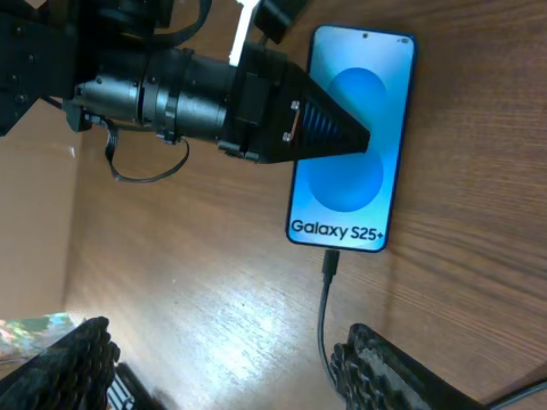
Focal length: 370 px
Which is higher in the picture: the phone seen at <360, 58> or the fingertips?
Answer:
the phone seen at <360, 58>
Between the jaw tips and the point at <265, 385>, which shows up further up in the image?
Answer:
the jaw tips
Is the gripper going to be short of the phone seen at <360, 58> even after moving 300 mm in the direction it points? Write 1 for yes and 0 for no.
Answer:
0
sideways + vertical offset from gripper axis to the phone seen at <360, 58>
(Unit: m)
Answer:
0.095 m to the right; 0.056 m up
